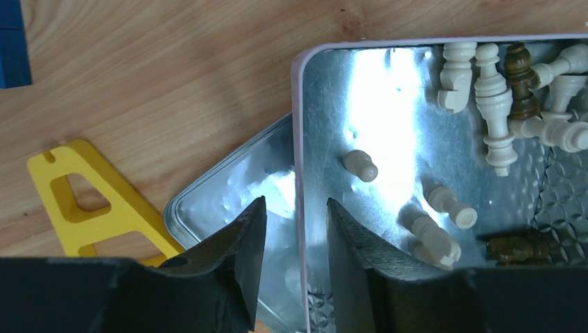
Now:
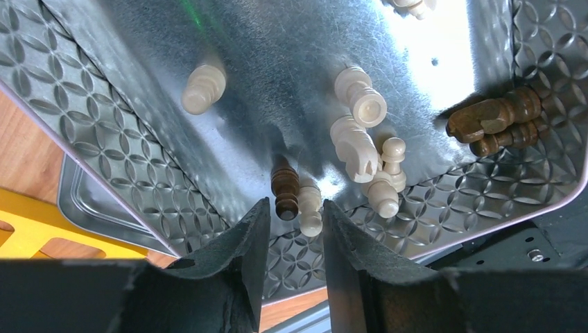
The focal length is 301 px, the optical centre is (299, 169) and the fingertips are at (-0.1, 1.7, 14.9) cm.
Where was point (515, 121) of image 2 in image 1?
[531, 257]
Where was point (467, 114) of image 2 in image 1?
[503, 241]
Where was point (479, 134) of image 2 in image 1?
[508, 257]
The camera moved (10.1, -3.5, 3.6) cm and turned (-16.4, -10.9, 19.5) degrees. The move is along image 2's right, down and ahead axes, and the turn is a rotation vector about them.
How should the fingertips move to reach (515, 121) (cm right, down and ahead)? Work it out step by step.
Match in image 1: (531, 257)
Lens distortion: small
Without the rotation = (531, 257) rotated by (16.4, 10.9, -19.5) degrees = (642, 70)
Shift in x = 642 - 515 = 127 px
Pixels from centre = 642 - 299 = 343 px
Depth = (focal length * move right - pixels from centre * move ahead) / shift = (301 * 10.1 - 343 * 3.6) / 127 = (3040.1 - 1234.8) / 127 = 1805.3 / 127 = 14.2 cm
Right of the camera = (x - centre x) * depth / focal length = (515 - 299) * 14.2 / 301 = 10.2 cm
Down from the camera = (y - centre y) * depth / focal length = (121 - 169) * 14.2 / 301 = -2.3 cm
Offset = (right, down, depth) - fingertips = (10.2, -2.3, 14.2) - (-0.1, 1.7, 14.9) = (10.3, -4.0, -0.7) cm
Between the fingers? no
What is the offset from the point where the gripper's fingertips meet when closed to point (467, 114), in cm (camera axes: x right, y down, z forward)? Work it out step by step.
Match in image 1: (503, 241)
Lens distortion: small
Without the rotation = (503, 241) rotated by (16.4, 10.9, -19.5) degrees = (601, 64)
Shift in x = 601 - 467 = 134 px
Pixels from centre = 601 - 299 = 302 px
Depth = (focal length * move right - pixels from centre * move ahead) / shift = (301 * 10.1 - 302 * 3.6) / 134 = (3040.1 - 1087.2) / 134 = 1952.9 / 134 = 14.6 cm
Right of the camera = (x - centre x) * depth / focal length = (467 - 299) * 14.6 / 301 = 8.1 cm
Down from the camera = (y - centre y) * depth / focal length = (114 - 169) * 14.6 / 301 = -2.7 cm
Offset = (right, down, depth) - fingertips = (8.1, -2.7, 14.6) - (-0.1, 1.7, 14.9) = (8.2, -4.4, -0.3) cm
Between the fingers? no
